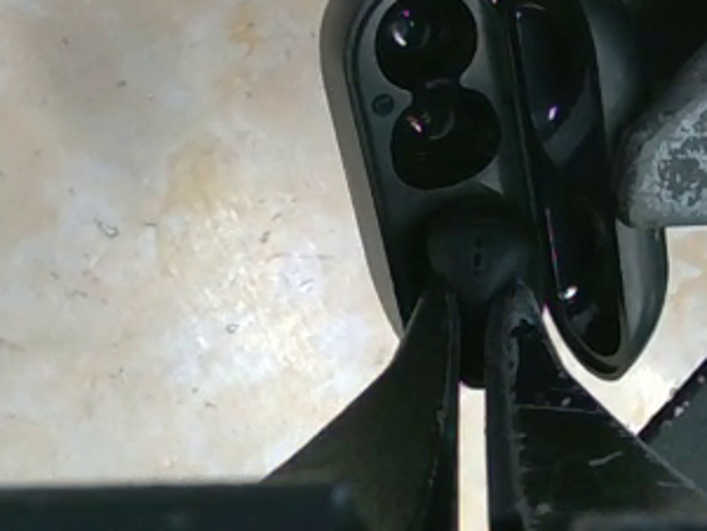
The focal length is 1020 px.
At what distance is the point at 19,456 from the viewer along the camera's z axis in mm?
279

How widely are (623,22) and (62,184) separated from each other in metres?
0.191

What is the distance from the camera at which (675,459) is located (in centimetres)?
40.5

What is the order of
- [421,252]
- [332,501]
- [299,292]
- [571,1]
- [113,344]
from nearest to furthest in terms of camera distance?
[332,501], [571,1], [421,252], [113,344], [299,292]

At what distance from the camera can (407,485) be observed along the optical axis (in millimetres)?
81

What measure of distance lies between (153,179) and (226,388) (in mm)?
65

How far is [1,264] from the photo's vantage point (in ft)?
0.900

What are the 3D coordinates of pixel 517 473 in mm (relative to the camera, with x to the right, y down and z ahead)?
(13, 17, 82)

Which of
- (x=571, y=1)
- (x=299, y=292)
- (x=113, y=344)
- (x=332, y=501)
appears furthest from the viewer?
(x=299, y=292)

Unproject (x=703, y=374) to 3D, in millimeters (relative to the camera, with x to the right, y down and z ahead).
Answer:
(147, 46, 416)

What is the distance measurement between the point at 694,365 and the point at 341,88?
316mm

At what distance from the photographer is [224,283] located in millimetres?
306

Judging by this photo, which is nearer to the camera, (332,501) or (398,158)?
(332,501)

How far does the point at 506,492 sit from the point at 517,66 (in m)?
0.074

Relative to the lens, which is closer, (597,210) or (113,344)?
(597,210)

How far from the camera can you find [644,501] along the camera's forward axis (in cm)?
7.8

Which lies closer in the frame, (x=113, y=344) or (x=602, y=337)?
(x=602, y=337)

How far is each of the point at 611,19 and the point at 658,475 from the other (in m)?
0.064

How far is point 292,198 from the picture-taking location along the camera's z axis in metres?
0.316

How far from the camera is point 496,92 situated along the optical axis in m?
0.139

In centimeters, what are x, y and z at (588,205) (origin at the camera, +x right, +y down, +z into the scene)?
(3.3, -0.8, 13.7)

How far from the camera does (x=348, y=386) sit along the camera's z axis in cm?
32.9
